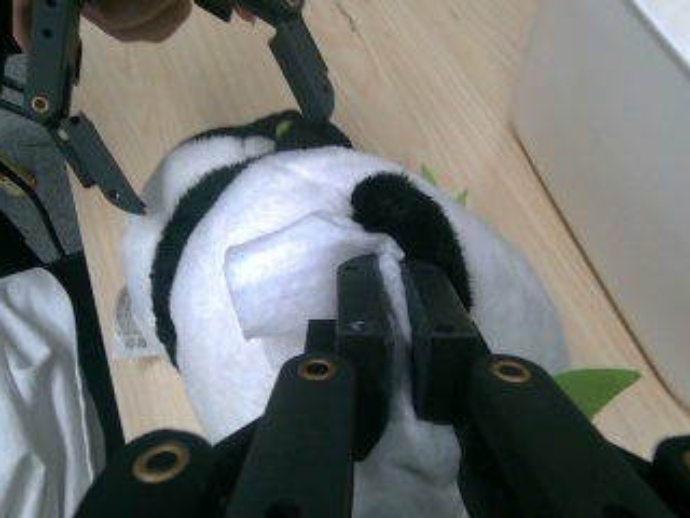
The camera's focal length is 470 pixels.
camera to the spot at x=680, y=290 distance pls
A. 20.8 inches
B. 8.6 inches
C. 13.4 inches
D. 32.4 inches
B.
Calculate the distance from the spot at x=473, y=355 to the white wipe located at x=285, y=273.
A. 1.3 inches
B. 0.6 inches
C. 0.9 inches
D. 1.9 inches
D.
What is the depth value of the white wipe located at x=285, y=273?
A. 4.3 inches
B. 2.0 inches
A.
